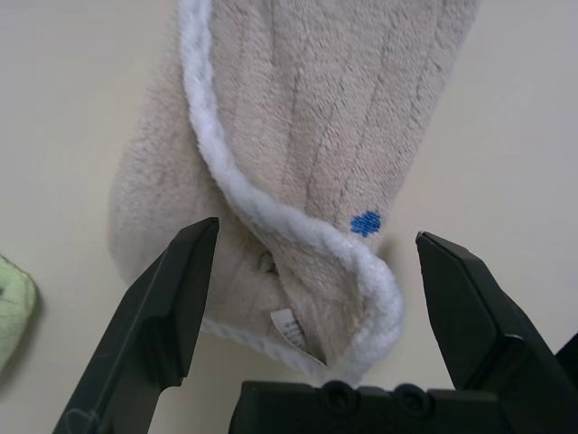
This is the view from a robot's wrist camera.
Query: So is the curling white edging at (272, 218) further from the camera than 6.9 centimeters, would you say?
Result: yep
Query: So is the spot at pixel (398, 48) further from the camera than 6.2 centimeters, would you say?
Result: yep
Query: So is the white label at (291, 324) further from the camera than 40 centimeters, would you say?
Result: nope
